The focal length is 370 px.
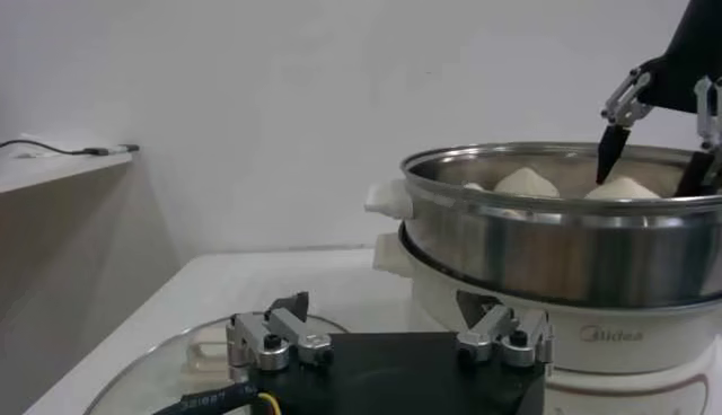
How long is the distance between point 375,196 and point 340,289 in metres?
0.268

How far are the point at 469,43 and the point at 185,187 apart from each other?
0.577 meters

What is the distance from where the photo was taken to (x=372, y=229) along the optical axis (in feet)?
2.383

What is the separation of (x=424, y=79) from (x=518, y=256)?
0.471m

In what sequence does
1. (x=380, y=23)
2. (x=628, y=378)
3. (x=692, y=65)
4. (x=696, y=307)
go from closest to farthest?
1. (x=696, y=307)
2. (x=628, y=378)
3. (x=692, y=65)
4. (x=380, y=23)

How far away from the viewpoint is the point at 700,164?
299mm

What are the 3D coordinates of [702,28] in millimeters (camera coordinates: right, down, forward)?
(267, -144, 291)

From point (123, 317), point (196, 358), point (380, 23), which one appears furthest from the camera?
point (123, 317)

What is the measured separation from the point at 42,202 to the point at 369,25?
69.8 cm

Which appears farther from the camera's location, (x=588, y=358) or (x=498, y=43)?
(x=498, y=43)

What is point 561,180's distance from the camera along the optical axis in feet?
1.496

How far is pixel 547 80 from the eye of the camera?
64.2 centimetres

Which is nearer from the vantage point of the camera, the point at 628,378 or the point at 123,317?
the point at 628,378

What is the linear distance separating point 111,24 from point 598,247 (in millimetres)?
772

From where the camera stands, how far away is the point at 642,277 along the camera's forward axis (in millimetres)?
230

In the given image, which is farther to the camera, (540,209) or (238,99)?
(238,99)

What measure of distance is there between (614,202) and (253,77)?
59.3cm

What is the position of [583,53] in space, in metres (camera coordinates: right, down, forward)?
(0.374, -0.269, 0.627)

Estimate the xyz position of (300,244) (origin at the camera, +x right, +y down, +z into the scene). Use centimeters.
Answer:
(-12.7, 6.5, 73.5)

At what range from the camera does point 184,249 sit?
736mm

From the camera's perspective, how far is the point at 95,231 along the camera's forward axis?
722 mm

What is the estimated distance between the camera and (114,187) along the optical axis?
0.699 m

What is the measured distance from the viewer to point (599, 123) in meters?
0.662
